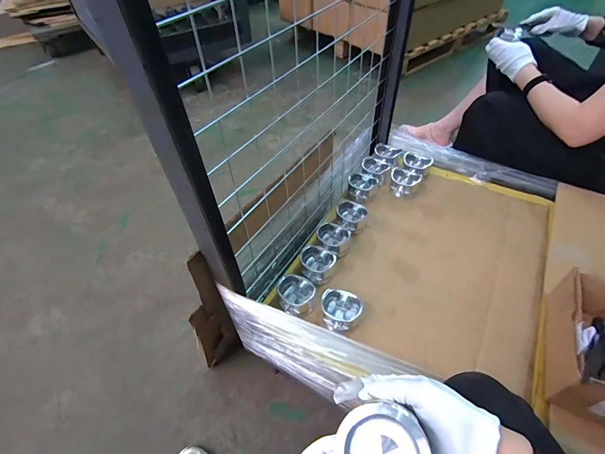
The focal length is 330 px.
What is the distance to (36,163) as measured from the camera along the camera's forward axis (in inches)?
63.64

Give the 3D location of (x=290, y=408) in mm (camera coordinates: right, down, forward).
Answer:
(-30, 433, 782)

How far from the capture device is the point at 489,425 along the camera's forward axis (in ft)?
0.886

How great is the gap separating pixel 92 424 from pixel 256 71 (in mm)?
1503

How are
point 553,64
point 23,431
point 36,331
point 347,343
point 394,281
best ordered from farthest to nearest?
1. point 553,64
2. point 36,331
3. point 23,431
4. point 394,281
5. point 347,343

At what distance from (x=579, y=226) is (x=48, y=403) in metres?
1.371

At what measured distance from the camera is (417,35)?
2025 mm

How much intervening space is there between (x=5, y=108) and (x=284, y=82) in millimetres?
1611

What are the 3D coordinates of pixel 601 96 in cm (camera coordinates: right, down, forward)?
(62.2, -27.0, 68.0)

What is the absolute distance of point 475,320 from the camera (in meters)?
0.633

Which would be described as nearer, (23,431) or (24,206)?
(23,431)

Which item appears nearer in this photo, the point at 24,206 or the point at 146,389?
the point at 146,389

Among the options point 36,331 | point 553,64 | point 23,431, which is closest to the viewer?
point 23,431

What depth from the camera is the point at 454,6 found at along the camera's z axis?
1.832 meters

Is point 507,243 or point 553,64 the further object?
point 553,64

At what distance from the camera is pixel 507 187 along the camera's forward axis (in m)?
0.879

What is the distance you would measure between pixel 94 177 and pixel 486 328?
1.473 m

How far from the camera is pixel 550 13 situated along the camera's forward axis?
0.888m

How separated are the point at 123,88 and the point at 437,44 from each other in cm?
174.9

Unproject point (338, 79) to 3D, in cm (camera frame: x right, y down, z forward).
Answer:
(15.3, -62.2, 138.4)

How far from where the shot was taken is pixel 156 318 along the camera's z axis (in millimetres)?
945

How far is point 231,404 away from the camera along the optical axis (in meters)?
0.792

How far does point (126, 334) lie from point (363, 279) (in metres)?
0.696
